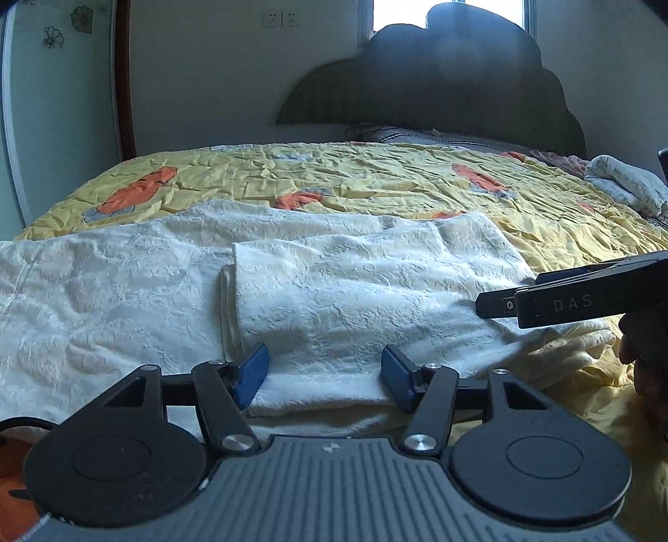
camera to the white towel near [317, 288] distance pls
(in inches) 7.6 in
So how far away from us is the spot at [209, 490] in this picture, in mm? 45 mm
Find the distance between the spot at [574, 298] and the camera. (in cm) 12.0 cm
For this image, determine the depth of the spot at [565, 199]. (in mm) 480 mm
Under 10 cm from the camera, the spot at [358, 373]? No
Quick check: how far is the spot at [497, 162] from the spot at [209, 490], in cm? 84.5 cm
